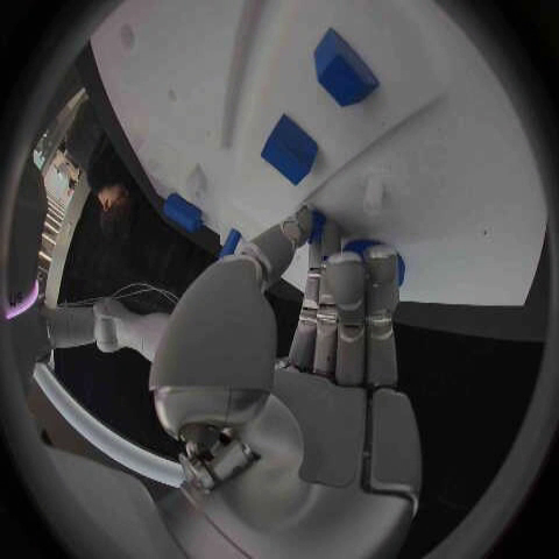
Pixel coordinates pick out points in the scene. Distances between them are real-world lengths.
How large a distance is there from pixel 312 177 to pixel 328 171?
0.037 ft

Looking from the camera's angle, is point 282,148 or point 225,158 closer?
point 282,148

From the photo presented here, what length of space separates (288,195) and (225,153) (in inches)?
2.14

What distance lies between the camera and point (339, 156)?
2.43 inches

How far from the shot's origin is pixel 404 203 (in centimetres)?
6.7

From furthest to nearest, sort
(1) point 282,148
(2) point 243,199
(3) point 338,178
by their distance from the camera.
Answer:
1. (2) point 243,199
2. (3) point 338,178
3. (1) point 282,148

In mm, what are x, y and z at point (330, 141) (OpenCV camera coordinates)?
(21, -49, 58)

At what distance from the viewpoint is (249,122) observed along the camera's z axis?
6.7cm

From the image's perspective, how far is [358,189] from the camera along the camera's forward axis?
0.08 meters

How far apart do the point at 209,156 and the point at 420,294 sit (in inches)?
8.70

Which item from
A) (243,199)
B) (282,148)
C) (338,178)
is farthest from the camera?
(243,199)

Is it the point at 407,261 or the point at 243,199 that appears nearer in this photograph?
the point at 407,261

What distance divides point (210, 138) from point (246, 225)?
0.336 ft

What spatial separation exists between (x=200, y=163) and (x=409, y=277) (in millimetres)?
205

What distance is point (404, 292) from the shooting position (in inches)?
5.37

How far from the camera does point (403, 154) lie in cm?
4.8

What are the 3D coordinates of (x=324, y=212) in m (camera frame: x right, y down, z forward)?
(0.032, -0.039, 0.110)

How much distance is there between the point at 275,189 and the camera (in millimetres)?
107

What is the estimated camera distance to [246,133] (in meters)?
0.07

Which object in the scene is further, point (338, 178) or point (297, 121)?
point (338, 178)

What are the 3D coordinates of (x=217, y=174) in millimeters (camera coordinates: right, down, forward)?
(-58, -76, 124)

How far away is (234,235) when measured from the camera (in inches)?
7.40
